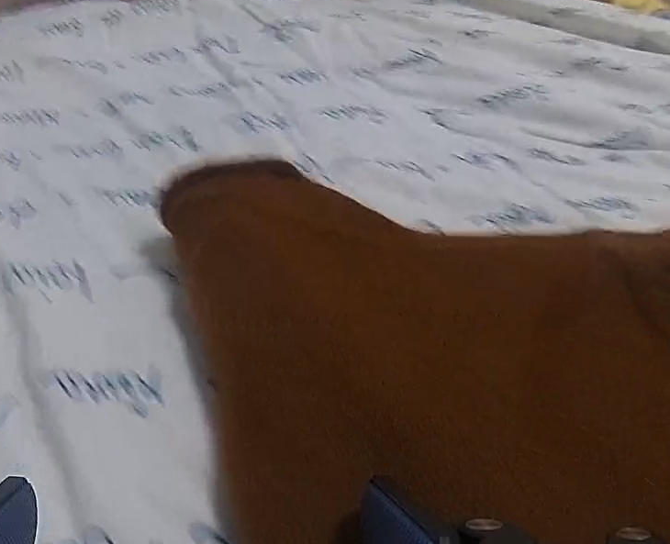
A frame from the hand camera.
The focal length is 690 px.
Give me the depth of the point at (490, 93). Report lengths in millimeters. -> It's roughly 454 mm from the lens.
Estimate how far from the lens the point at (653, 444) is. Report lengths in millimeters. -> It's 169 mm away.
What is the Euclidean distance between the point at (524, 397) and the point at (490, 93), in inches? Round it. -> The distance is about 12 in.
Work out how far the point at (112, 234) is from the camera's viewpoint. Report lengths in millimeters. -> It's about 300 mm away.
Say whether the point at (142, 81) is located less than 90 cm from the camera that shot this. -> yes
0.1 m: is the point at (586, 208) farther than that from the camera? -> yes
